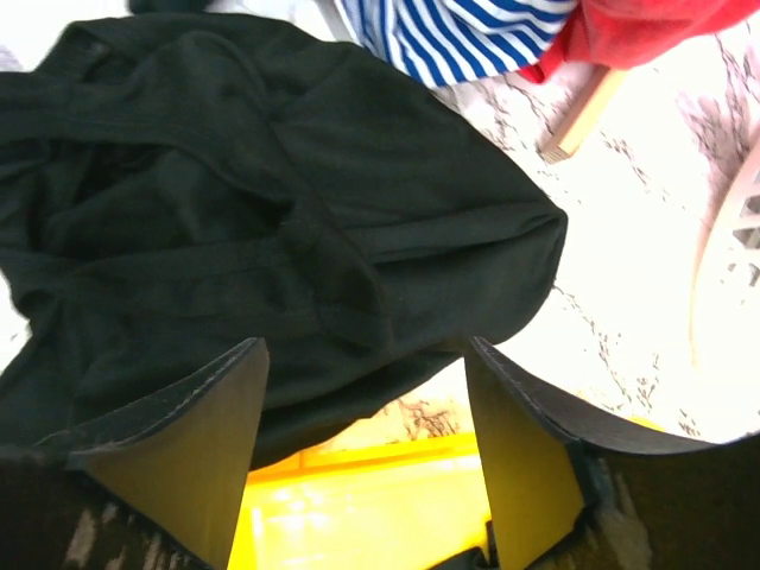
Which side of the fingers is the fabric located at (x=444, y=42) on, and how far over (m)? Roughly is fine.
Right: 0.04 meters
if the hand moves 0.1 meters straight ahead, does it still fall short of the fabric located at (x=444, y=42)
True or false?
True
